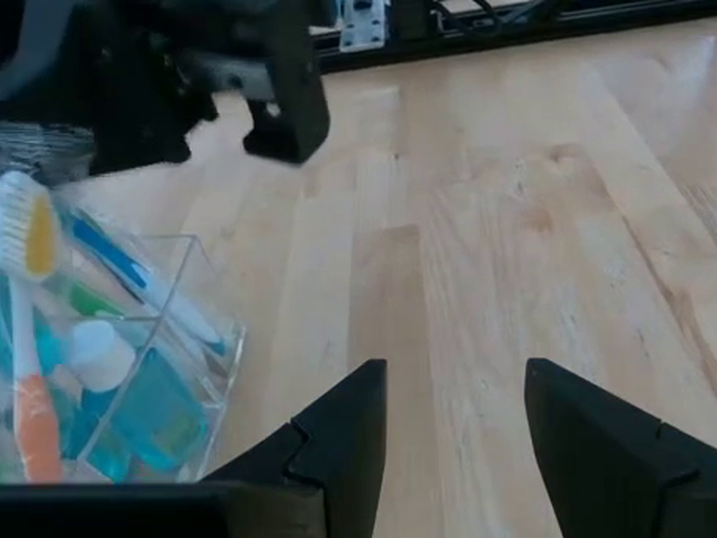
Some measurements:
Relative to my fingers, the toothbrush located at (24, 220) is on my left.
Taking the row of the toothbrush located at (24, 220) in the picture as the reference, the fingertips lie below it.
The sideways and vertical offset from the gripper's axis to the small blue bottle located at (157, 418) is 125 mm to the left and 80 mm down.
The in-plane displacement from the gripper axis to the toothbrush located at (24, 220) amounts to 125 mm to the left and 23 mm up.
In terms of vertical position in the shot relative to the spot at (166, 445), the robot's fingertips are further up.
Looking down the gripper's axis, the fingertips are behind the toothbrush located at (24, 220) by 51 mm.
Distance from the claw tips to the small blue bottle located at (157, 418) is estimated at 179 mm.
